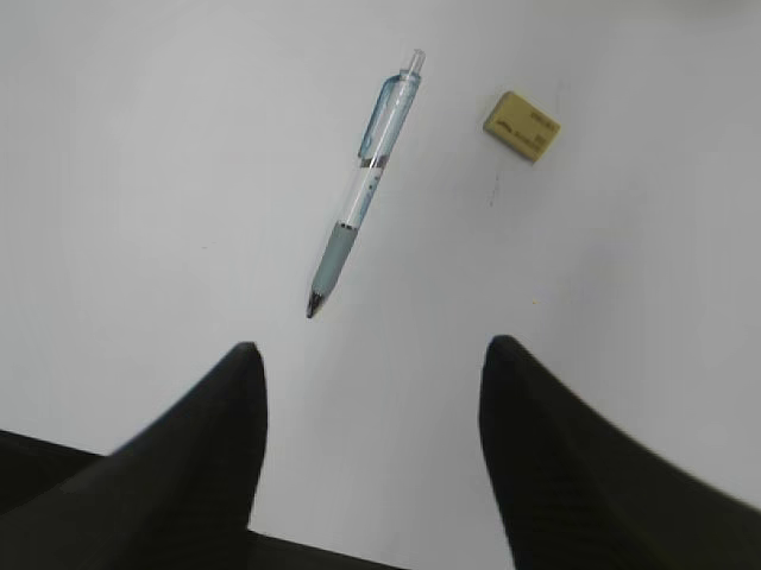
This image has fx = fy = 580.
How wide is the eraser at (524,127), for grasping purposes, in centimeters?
around 2.2 cm
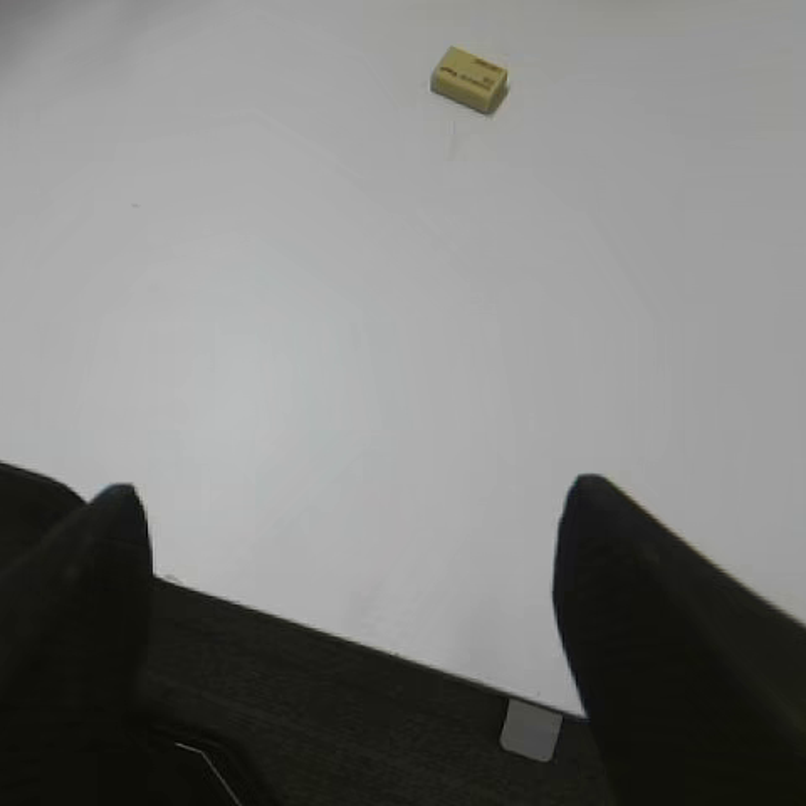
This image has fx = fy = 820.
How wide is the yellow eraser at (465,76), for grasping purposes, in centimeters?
around 2.3 cm
